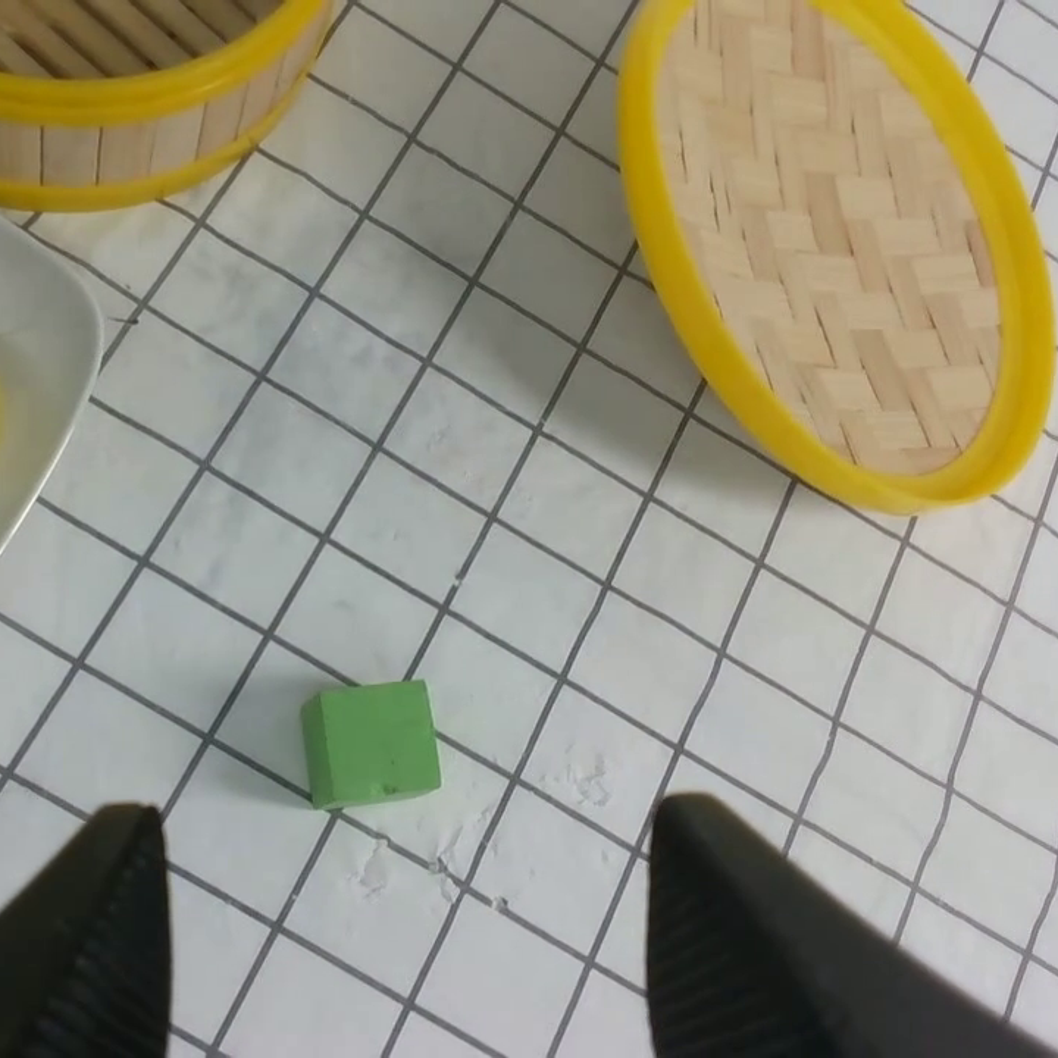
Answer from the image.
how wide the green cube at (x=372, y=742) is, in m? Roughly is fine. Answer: approx. 0.04 meters
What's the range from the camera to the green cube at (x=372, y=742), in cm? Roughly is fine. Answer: approx. 41 centimeters
